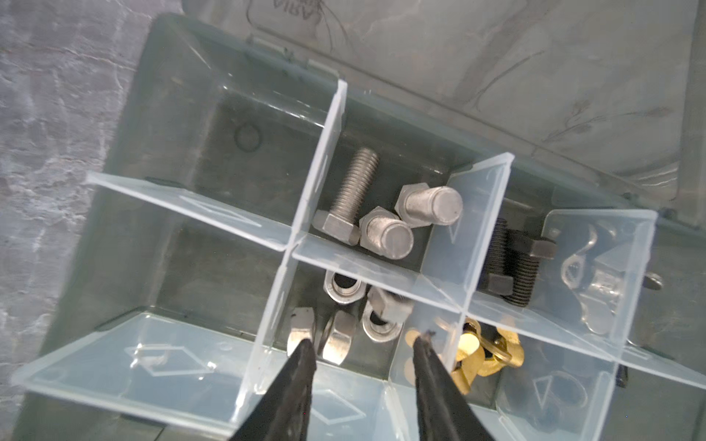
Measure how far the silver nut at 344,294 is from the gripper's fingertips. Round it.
5 cm.
